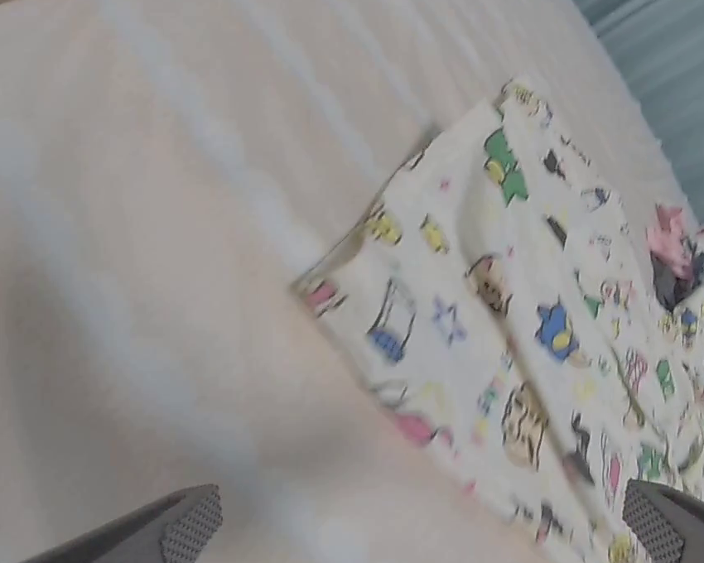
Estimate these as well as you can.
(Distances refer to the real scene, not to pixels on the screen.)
line length the point at (349, 555) to the point at (559, 323) ... 0.206 metres
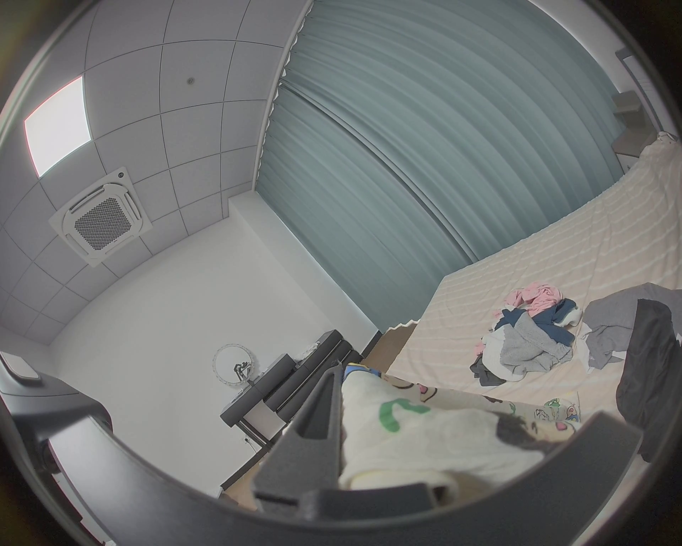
line length the point at (342, 158) to the point at (260, 280) ... 1.850 metres
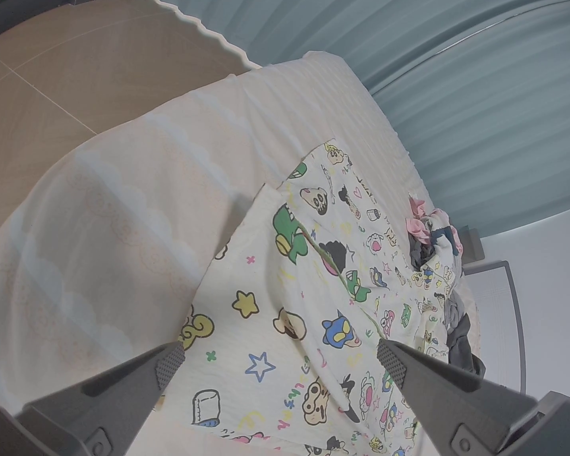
line length the point at (181, 368) to the point at (218, 192) ... 0.142 metres
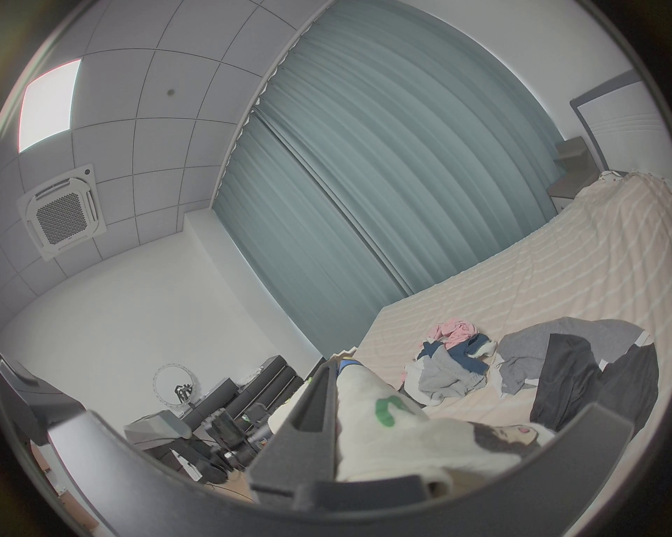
line length the point at (181, 234) to the point at (450, 301) ... 3.407 metres
